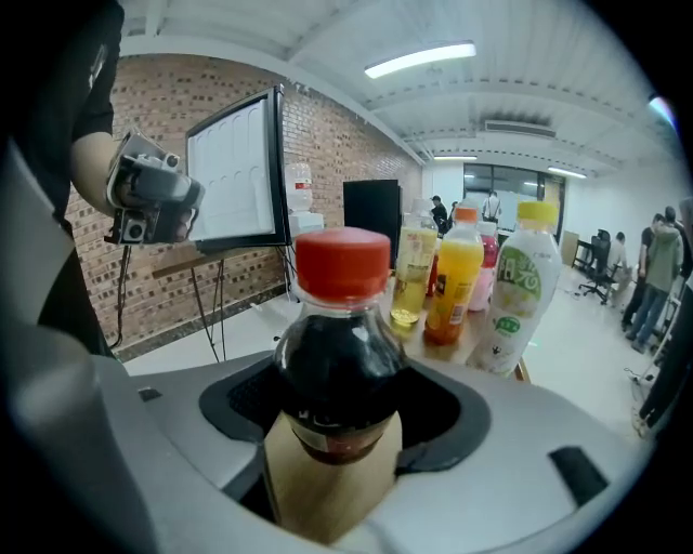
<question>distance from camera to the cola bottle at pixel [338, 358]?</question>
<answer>7 centimetres</answer>
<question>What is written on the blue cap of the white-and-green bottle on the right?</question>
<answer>That bottle's cap is yellow, not blue.</answer>
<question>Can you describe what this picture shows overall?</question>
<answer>A wide fisheye view shows several drink bottles, including a dark one up close, in a bright indoor room. There is a brick wall and a large screen on the left, and a person's arm with a device strapped near the hand. Other people are standing and sitting in the background on the right.</answer>
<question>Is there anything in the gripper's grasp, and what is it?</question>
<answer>The gripper appears to be at a bottle of dark liquid with a red cap.</answer>
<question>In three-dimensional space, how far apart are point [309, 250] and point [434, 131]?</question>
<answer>492 centimetres</answer>
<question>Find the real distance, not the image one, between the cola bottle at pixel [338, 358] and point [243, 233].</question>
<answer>51 centimetres</answer>
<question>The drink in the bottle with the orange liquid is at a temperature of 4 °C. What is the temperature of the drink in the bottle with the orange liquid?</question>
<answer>The orange drink is at 4 °C.</answer>
